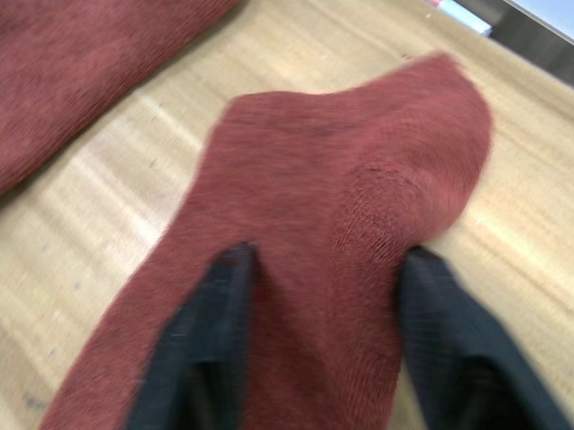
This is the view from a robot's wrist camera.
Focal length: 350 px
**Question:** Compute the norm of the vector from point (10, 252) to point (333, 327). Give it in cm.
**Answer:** 12.2

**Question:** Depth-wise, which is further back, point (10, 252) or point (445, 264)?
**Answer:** point (10, 252)

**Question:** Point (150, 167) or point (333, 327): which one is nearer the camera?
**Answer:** point (333, 327)

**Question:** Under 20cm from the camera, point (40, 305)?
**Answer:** yep

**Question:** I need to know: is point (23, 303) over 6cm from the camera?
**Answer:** yep

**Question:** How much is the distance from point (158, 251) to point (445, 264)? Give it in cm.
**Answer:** 8.7

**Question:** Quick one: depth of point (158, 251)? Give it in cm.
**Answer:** 11.6

